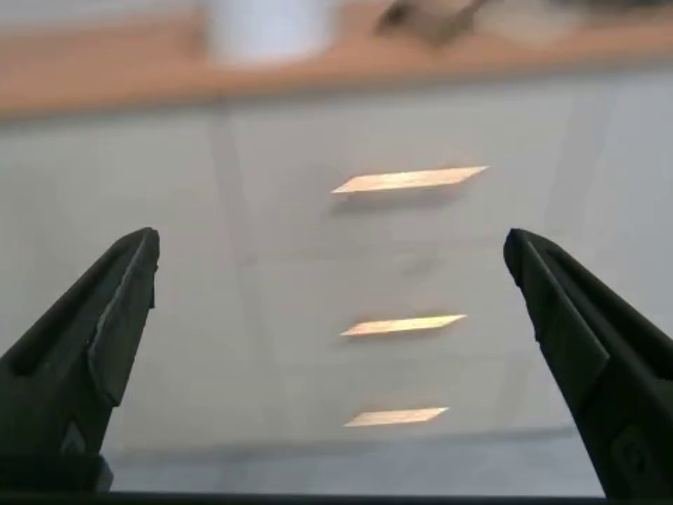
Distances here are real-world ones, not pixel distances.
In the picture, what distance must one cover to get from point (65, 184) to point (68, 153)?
0.041 metres

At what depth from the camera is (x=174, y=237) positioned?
55.8cm

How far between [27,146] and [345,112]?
34.8cm

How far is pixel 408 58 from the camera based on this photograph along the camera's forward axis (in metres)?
0.477

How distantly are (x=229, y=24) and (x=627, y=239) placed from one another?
0.562 metres

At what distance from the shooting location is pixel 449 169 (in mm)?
543

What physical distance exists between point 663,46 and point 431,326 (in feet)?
1.355

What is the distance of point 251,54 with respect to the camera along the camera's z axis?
454 millimetres

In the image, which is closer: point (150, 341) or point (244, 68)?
point (244, 68)

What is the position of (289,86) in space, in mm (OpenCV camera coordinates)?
(-48, -166, 454)

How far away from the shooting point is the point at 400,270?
61.8cm

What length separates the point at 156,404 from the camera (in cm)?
74.9

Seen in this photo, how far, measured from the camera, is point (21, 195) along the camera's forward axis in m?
0.505

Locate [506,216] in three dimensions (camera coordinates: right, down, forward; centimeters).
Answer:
(21.0, -4.5, 58.9)

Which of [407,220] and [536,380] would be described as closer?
[407,220]

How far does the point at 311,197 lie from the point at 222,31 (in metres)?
0.201

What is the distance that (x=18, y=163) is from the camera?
0.482 metres

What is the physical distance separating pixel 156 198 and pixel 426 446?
2.430 ft

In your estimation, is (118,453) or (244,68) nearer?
(244,68)

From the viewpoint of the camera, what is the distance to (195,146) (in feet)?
1.620

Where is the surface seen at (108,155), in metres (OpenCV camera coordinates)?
(-0.253, -0.108, 0.488)
